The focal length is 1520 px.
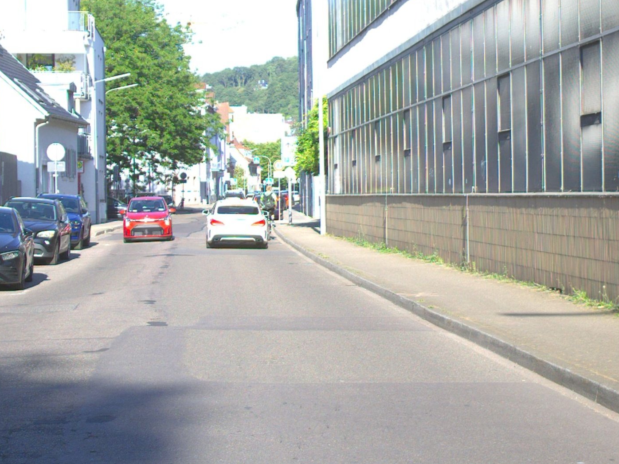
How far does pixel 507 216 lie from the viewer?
2462 centimetres

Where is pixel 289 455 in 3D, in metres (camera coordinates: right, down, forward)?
(-0.12, 1.33, 9.12)

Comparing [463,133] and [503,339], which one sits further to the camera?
[463,133]

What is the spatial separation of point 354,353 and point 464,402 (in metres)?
4.04

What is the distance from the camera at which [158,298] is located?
23190 mm

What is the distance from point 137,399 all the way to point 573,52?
35.9ft

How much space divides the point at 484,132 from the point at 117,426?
681 inches

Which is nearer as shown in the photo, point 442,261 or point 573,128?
point 573,128

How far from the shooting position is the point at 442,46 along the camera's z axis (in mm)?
31143

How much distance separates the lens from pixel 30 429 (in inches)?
403

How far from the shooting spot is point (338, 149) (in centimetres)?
5531

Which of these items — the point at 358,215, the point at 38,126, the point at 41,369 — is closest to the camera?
the point at 41,369

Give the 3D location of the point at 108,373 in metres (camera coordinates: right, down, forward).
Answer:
(-1.77, 1.24, 13.38)

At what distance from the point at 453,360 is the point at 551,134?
7.91 meters

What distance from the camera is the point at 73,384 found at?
12568mm

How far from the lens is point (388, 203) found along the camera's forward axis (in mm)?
38998

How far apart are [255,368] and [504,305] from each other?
6.72 metres

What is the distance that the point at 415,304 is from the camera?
21.5 metres

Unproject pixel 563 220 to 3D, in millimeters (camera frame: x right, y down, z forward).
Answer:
(3491, -160, 20946)

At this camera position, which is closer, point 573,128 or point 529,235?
point 573,128

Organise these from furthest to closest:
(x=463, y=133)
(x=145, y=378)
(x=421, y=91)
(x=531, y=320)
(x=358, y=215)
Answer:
(x=358, y=215)
(x=421, y=91)
(x=463, y=133)
(x=531, y=320)
(x=145, y=378)

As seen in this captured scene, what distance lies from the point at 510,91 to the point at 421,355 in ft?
33.2

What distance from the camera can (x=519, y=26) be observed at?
24.1 meters
